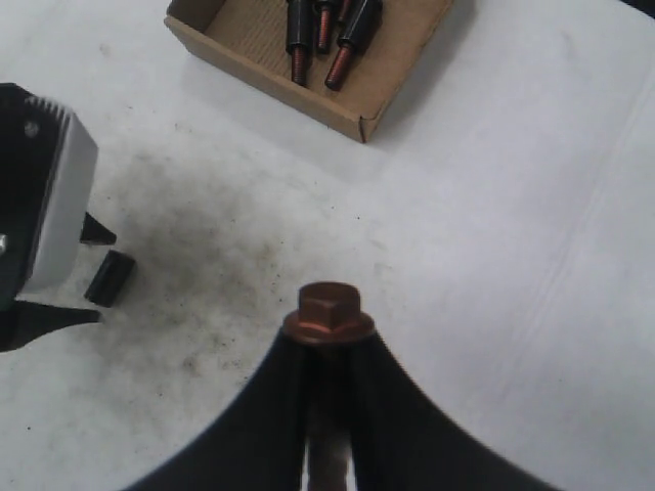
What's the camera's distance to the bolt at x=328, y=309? 0.100 m
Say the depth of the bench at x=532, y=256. 0.310 m
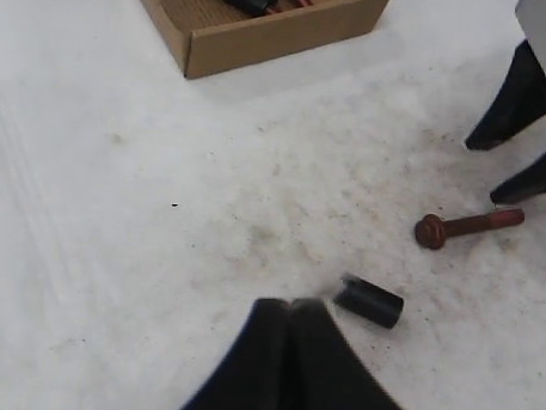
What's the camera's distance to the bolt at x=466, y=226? 0.346 m
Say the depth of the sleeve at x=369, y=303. 0.305 m
